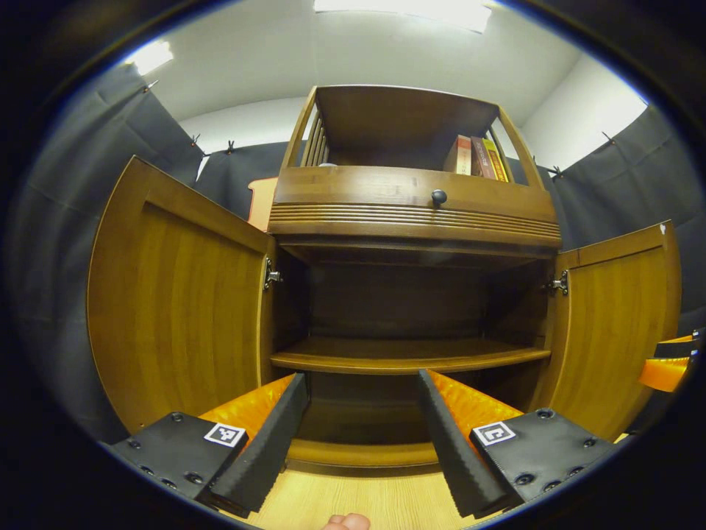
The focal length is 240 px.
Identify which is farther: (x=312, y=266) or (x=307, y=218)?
(x=312, y=266)

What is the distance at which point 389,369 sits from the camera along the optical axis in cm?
34.0

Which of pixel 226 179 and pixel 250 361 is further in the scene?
pixel 226 179

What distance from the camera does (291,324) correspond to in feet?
1.562

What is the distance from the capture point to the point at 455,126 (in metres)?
0.635

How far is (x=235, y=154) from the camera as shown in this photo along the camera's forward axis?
3.212 feet

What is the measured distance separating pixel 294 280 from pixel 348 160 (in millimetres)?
567

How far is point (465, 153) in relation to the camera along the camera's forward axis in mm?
549

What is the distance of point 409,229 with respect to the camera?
352 mm

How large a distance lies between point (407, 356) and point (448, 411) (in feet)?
1.167

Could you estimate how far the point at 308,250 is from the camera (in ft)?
1.387

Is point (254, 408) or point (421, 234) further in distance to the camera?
point (421, 234)

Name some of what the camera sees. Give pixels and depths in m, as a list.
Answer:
- brown wooden double-door shoe cabinet (415, 221): 0.355 m

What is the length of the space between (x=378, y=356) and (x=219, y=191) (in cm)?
101.9

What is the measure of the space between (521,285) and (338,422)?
0.615m

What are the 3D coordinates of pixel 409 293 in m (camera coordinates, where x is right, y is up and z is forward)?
(0.159, -0.090, 0.638)

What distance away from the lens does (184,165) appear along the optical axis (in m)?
0.848

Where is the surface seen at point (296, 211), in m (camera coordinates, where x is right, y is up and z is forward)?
(-0.093, 0.099, 0.369)
